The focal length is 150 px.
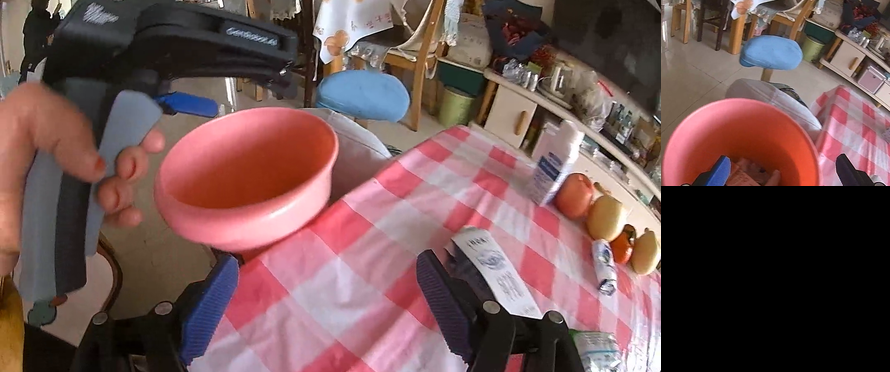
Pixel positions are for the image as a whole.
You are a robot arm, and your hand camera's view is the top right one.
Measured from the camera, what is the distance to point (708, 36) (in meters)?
1.43

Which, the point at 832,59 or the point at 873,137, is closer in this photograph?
the point at 873,137

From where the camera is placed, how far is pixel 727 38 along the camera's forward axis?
140.6cm

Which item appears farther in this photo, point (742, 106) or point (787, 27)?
point (787, 27)

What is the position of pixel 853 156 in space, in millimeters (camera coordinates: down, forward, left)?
(131, 268, -170)

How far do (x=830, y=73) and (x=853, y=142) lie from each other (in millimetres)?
1308

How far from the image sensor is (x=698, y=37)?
1.30 metres

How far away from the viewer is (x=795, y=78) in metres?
1.25

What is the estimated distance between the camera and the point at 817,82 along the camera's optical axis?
4.244ft

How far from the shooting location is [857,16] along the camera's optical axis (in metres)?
1.05

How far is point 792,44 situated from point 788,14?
2.330 ft

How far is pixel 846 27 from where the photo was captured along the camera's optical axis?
1178 millimetres

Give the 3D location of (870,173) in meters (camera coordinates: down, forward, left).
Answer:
(0.169, 0.242, -0.209)

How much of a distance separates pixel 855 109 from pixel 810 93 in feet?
2.52

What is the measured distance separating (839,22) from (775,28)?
78.6cm

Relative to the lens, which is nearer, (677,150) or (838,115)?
(677,150)

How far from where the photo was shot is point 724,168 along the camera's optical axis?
94mm

